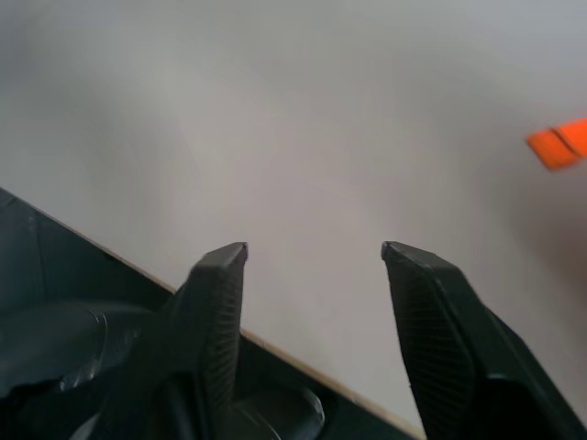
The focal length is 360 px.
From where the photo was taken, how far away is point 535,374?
2.32 inches

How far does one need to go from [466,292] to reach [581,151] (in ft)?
0.69

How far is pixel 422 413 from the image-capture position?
0.08m

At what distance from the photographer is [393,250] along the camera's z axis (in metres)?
0.10

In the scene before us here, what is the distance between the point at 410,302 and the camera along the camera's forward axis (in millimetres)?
81

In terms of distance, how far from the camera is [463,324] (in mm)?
62

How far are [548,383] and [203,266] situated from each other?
66 millimetres

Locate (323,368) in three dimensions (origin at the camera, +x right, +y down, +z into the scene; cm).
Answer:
(1.4, 6.1, 14.7)

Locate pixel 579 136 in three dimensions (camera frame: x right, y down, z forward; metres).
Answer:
(0.177, -0.051, 0.218)

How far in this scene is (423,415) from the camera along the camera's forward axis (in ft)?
0.25

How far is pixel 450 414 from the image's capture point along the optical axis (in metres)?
0.06

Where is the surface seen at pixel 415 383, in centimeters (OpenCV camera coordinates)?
(2.8, 3.6, 7.8)

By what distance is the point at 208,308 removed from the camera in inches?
2.58

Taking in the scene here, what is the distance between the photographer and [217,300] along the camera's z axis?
0.226ft
